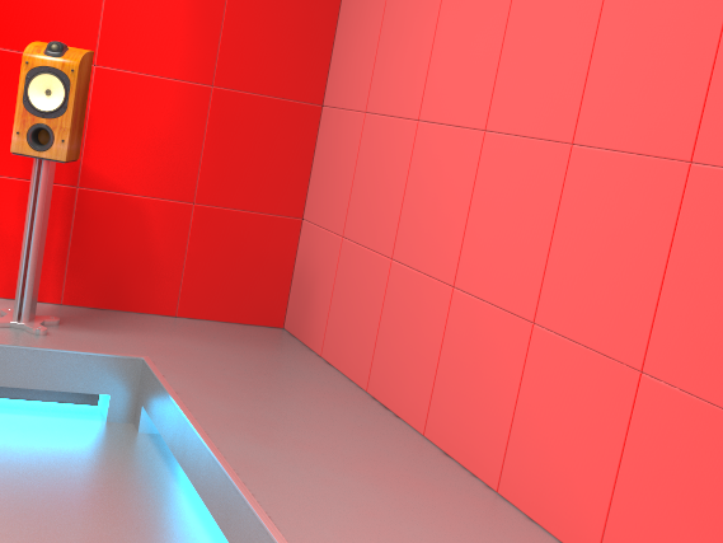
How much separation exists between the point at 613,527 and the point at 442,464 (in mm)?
767

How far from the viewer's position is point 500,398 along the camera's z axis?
3.29 meters

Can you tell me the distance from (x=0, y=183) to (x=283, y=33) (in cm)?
134

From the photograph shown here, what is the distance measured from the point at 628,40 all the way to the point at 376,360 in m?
1.60

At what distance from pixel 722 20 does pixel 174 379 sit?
2087 mm

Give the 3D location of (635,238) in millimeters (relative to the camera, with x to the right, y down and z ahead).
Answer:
(664, -79, 2802)

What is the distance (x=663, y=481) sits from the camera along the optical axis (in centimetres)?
259

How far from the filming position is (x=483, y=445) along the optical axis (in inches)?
131

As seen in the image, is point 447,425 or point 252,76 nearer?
point 447,425

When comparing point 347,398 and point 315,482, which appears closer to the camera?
point 315,482

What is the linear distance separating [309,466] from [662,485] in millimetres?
995

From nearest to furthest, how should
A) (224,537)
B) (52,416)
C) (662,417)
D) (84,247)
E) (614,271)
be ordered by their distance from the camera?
(662,417)
(614,271)
(224,537)
(52,416)
(84,247)

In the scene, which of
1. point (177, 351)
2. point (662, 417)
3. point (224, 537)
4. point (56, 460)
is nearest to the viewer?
point (662, 417)

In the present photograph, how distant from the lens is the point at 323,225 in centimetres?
475

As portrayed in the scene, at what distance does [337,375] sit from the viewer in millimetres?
4328

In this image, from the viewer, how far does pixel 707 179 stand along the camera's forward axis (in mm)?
2596

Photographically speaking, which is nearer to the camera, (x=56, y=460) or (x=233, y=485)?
(x=233, y=485)

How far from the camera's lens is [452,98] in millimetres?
3793

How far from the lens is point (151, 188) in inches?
186

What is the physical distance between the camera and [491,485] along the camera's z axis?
3272 mm

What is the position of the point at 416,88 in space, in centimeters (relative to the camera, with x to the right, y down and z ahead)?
(19, -65, 407)

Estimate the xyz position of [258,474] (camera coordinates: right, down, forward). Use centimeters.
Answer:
(-27, 54, 299)

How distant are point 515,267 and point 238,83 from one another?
1.93 meters
